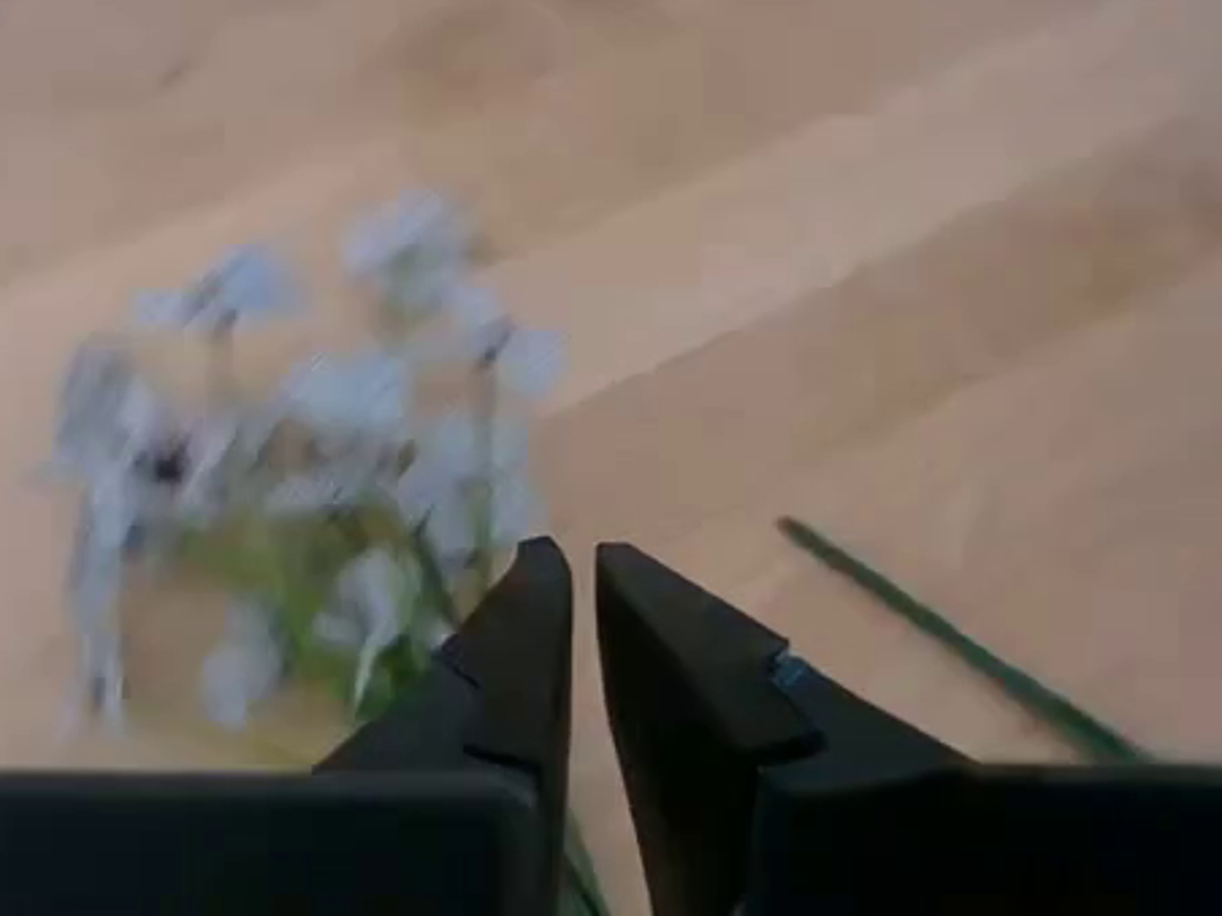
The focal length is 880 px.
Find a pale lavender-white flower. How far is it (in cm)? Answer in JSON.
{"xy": [247, 291], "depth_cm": 25.1}
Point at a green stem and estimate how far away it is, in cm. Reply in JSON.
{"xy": [1047, 703], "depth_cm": 27.3}
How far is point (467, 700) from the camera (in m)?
0.07
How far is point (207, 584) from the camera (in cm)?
24.1
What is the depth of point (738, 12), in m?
0.28
